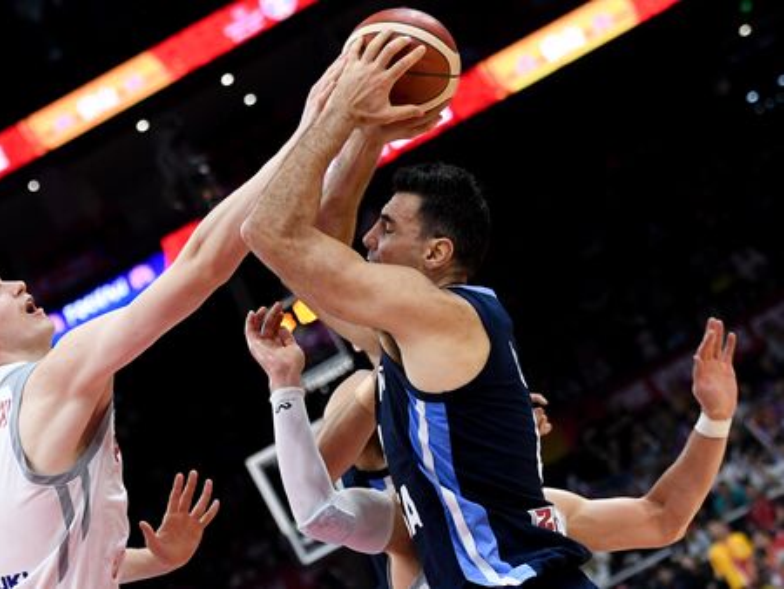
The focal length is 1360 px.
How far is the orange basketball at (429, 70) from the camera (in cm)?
372.9
